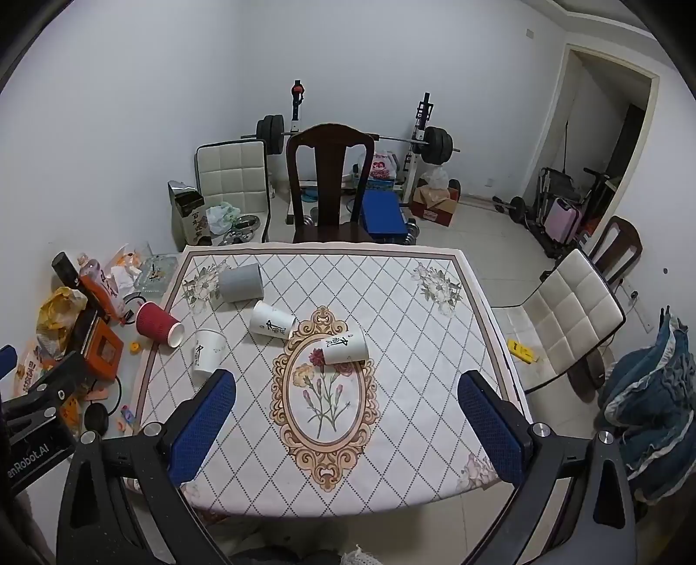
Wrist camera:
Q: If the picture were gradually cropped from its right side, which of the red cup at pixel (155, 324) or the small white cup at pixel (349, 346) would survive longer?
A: The red cup
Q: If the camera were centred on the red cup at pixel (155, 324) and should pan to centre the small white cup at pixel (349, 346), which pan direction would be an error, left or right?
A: Left
